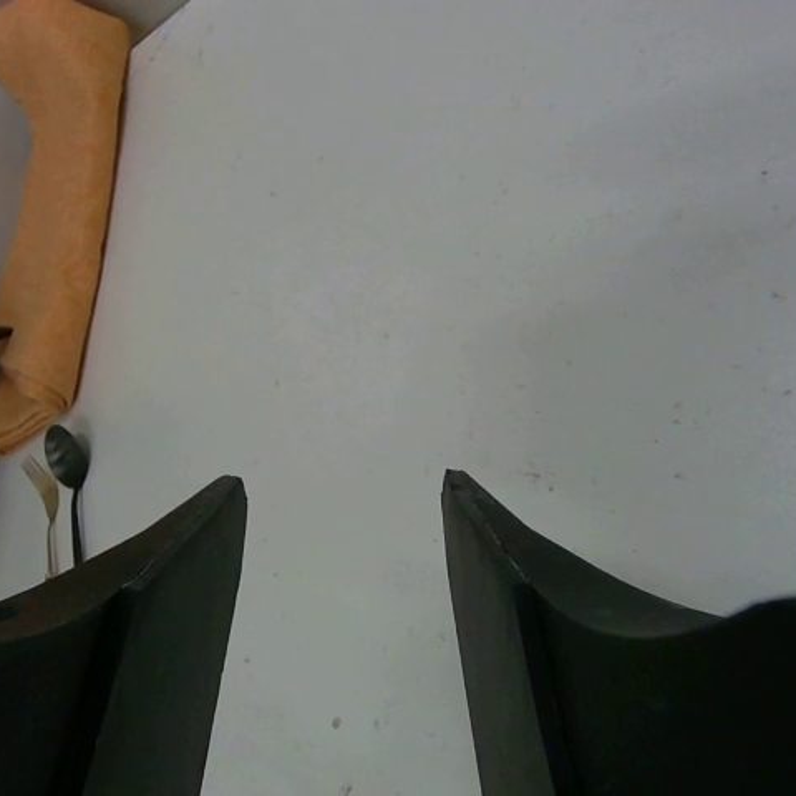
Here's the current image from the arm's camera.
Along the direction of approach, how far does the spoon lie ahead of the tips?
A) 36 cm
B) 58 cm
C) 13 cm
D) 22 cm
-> D
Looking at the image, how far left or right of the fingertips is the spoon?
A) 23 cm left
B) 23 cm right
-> A
